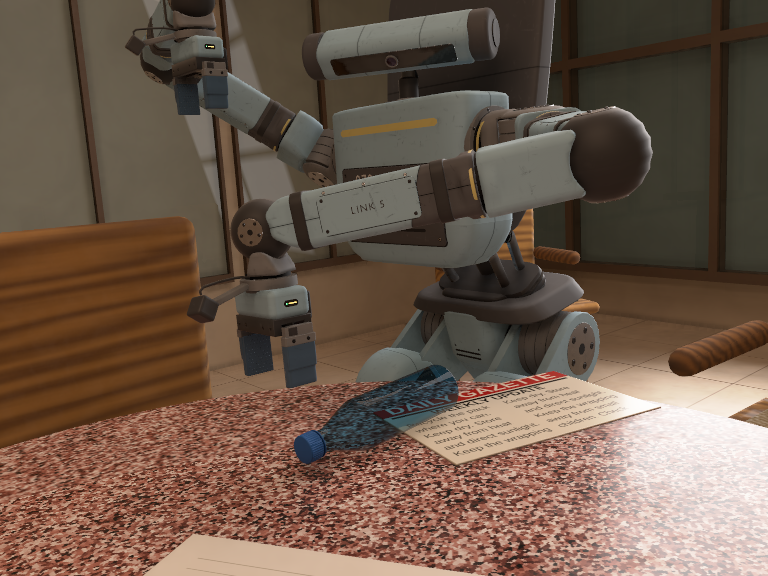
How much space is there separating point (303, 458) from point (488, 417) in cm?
27.4

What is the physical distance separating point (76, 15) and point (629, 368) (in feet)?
10.724

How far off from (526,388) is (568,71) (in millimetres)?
4090

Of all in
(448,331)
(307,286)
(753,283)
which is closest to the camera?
(448,331)

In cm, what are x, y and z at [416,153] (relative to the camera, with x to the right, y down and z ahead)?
(5.8, -24.2, 127.7)

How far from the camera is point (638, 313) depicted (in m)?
4.759

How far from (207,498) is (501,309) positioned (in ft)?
2.607

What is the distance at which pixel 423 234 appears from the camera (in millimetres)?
1294

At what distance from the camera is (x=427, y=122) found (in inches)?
48.97

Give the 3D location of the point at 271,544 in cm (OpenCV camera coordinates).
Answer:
(-10.6, 24.1, 66.8)

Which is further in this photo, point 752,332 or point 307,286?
point 307,286

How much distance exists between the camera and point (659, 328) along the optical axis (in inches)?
175.65

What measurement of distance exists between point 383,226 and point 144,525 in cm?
39.9

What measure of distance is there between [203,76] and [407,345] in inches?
31.62

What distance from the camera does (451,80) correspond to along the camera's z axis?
56.37 inches

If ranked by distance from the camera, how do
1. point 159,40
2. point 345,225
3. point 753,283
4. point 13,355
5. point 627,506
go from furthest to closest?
1. point 753,283
2. point 13,355
3. point 159,40
4. point 345,225
5. point 627,506

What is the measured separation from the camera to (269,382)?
3.814 m

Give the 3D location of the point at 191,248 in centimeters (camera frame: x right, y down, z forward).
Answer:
(-38.5, -7.9, 142.1)

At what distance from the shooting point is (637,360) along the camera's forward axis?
12.451 ft

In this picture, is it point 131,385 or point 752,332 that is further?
point 752,332

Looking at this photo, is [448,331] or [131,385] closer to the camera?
[131,385]

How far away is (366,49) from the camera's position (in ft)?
4.209

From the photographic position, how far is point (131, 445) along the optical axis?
94.7 centimetres
